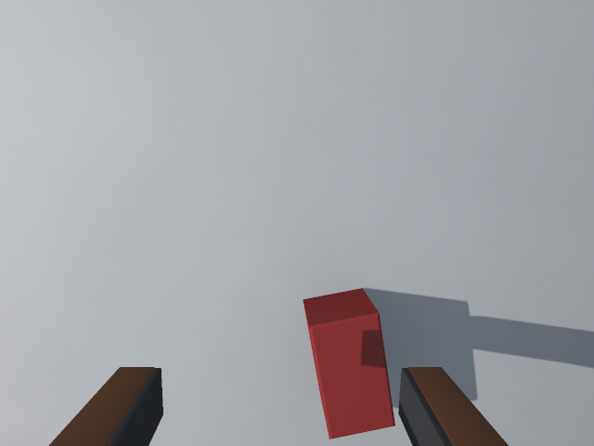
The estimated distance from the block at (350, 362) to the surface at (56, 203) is 13.2 centimeters.
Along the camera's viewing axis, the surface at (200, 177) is 15.7 centimeters out.
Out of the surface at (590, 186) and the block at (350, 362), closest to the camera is the block at (350, 362).
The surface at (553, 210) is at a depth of 17.0 centimeters.
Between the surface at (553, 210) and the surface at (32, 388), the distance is 24.1 centimeters.
